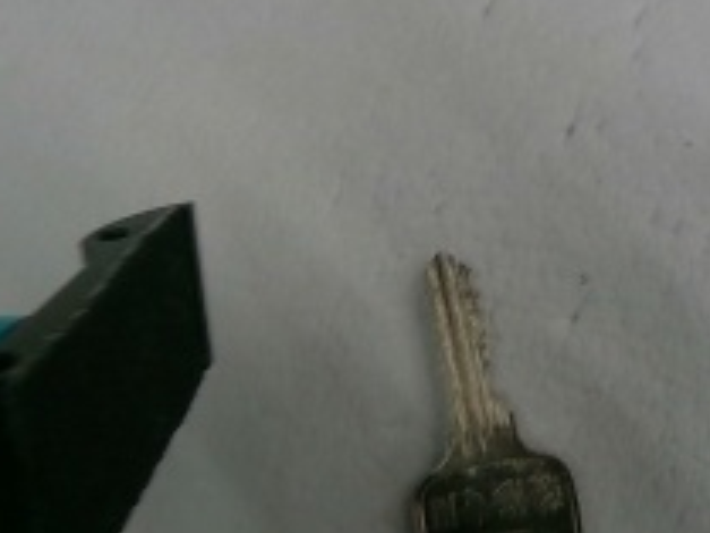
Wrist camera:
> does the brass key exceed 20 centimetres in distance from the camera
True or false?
False
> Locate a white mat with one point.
229,8
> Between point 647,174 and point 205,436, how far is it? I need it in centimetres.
Around 8.6 centimetres
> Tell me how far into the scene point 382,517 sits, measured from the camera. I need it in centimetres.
Around 11.7 centimetres
